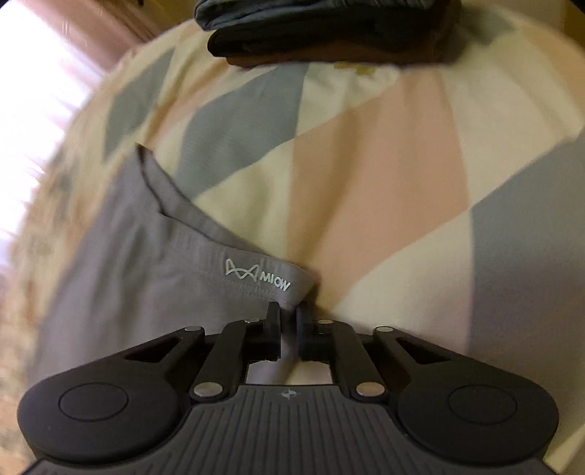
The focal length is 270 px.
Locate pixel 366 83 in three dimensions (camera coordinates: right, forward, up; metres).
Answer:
(0.063, 0.191, 0.137)

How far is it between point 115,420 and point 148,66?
52.3cm

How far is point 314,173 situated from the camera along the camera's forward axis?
0.592ft

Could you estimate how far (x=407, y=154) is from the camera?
5.71 inches

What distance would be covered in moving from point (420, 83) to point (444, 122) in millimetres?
54

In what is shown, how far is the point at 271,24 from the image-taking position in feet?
0.630

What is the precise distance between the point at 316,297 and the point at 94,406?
119 mm

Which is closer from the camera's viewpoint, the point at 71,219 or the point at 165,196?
the point at 165,196

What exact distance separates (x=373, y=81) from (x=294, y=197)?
0.404 ft

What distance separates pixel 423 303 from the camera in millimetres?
106

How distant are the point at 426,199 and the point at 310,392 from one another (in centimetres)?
11.1

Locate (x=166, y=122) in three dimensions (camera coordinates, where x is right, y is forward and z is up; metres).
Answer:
(-0.166, 0.312, 0.168)

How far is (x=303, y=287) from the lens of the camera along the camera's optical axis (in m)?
0.139

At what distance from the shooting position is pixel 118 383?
0.051 m

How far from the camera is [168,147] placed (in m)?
0.260

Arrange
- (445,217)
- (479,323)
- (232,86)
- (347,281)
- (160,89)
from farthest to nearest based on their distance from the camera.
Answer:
(160,89), (232,86), (347,281), (445,217), (479,323)

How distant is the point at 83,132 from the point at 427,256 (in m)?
0.625

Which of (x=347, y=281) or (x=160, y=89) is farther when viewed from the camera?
(x=160, y=89)

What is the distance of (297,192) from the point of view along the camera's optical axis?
181mm

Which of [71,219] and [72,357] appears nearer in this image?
[72,357]

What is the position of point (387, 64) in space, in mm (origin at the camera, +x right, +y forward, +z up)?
(84, 187, 160)

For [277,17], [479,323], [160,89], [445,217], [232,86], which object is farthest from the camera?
[160,89]

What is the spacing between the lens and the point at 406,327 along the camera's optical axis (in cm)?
10.7
